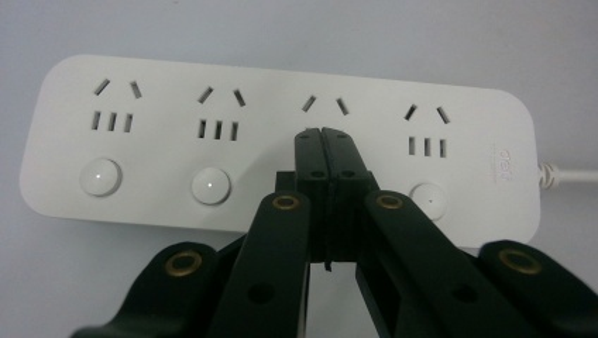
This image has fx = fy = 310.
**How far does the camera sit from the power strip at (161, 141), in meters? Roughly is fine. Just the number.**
0.12

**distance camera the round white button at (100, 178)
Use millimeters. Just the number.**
115

